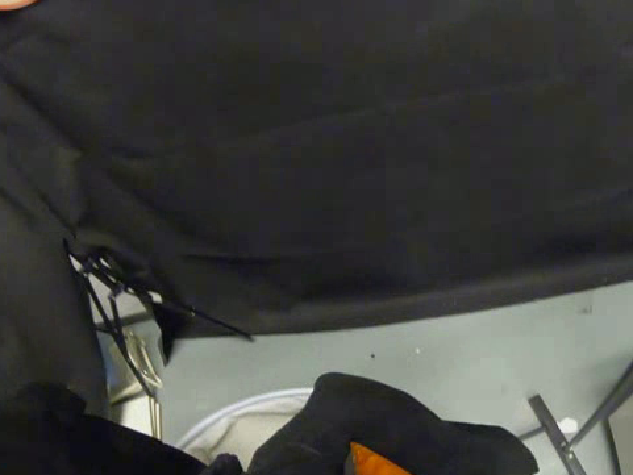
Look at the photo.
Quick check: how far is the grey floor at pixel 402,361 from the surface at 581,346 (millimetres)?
approximately 540 mm
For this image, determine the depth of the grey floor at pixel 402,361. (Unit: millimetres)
approximately 1144 mm
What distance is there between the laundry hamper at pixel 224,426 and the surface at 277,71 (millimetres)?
approximately 616 mm
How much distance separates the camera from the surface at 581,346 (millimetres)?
approximately 1003 mm
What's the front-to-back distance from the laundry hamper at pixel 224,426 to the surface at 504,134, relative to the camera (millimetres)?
approximately 168 mm
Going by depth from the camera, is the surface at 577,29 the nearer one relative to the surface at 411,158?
yes
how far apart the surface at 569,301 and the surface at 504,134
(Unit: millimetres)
approximately 745 mm
